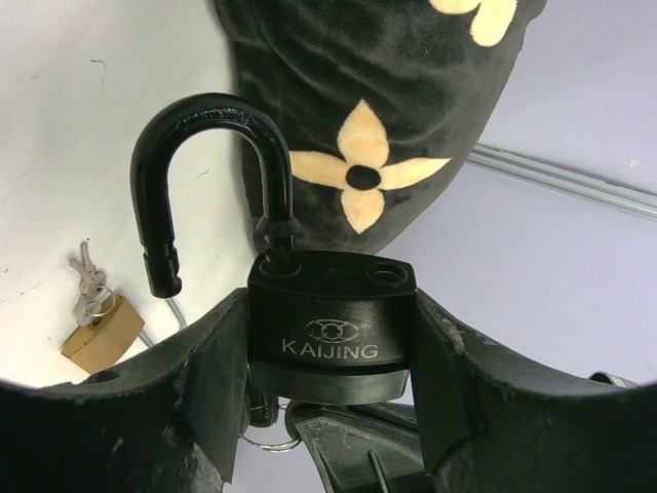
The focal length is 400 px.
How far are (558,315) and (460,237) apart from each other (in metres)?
0.212

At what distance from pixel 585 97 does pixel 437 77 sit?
41.8 cm

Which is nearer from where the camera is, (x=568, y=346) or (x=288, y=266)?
(x=288, y=266)

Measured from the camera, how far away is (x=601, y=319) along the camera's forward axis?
0.662 metres

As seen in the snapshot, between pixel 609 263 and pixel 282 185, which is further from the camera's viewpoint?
pixel 609 263

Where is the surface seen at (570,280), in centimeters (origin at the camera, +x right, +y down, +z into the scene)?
(40.9, 6.1, 69.1)

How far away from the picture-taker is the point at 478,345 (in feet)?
0.300

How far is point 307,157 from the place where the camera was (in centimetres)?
37.3

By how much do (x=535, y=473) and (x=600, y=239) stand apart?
0.784m

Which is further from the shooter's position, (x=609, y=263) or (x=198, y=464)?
(x=609, y=263)

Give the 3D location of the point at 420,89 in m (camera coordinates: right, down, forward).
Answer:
(0.066, -0.120, 0.307)

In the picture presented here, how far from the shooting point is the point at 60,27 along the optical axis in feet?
0.706

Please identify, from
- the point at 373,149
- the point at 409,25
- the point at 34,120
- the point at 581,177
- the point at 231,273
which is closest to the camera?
the point at 34,120

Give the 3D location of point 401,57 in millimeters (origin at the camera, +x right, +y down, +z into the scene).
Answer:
(47, -133, 280)

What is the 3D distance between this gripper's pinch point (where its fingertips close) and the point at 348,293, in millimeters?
25

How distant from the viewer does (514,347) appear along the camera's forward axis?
672mm

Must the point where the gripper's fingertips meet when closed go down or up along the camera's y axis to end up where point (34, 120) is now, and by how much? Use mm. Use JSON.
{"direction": "up", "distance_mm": 89}

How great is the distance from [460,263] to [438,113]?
0.454m

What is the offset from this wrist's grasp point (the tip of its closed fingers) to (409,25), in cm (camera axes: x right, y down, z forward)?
(5.1, -16.3, 11.0)

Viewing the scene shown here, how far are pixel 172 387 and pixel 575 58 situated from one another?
0.645 metres

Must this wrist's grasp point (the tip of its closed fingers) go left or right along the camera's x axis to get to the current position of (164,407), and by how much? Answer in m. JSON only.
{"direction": "left", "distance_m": 0.027}

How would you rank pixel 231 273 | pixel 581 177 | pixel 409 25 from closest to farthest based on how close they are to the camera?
pixel 409 25
pixel 231 273
pixel 581 177

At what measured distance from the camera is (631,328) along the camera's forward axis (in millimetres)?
649

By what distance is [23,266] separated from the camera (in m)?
0.244

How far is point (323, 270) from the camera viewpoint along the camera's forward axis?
13.7cm

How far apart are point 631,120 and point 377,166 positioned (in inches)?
18.50

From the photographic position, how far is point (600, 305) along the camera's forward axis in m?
0.669
